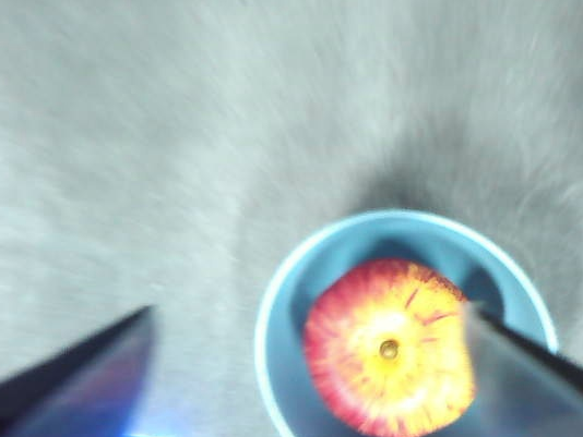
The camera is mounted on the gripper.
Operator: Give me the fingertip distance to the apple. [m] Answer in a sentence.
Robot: The apple is 0.068 metres away.
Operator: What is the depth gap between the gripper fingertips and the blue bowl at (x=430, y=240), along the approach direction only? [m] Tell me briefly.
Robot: Close to 0.091 metres.
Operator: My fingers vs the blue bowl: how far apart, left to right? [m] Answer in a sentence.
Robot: My estimate is 0.053 metres right.
